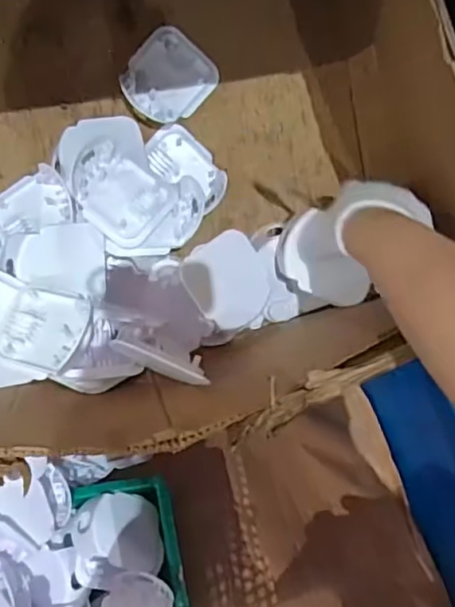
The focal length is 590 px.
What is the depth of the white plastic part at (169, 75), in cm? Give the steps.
Edges: (198, 47), (136, 113)
Real size: about 9.9 cm
Apparent size = sqrt((198 - 136)^2 + (113 - 47)^2) = 91 px
Distance = focal length * real size / apparent size = 590 * 9.9 / 91 = 64.2 cm
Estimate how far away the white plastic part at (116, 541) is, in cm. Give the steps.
Edges: (107, 493), (107, 590)
Real size: about 11.9 cm
Apparent size = 590 - 493 = 97 px
Distance = focal length * real size / apparent size = 590 * 11.9 / 97 = 72.4 cm
